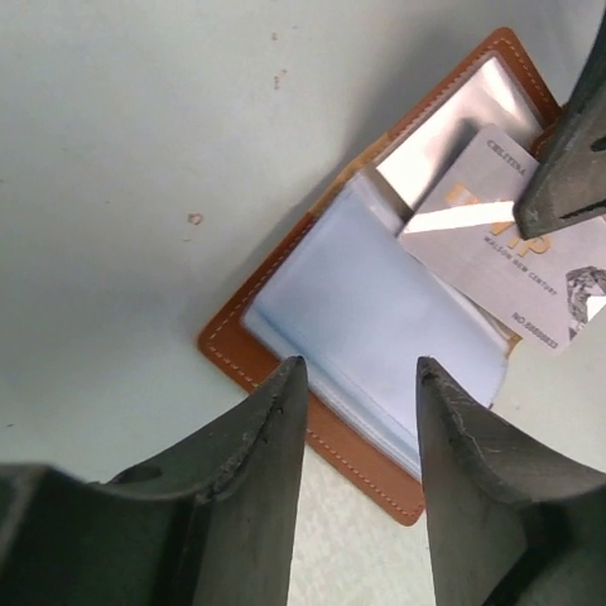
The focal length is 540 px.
To slide the grey-and-white credit card @ [554, 272] away from the centre of the photo, which side of it should you push on, left or right? Answer in JSON. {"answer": "left"}
Should a hand pushing the grey-and-white credit card @ [554, 272] toward the gripper rest on its right side, camera's view? Answer in JSON. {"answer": "yes"}
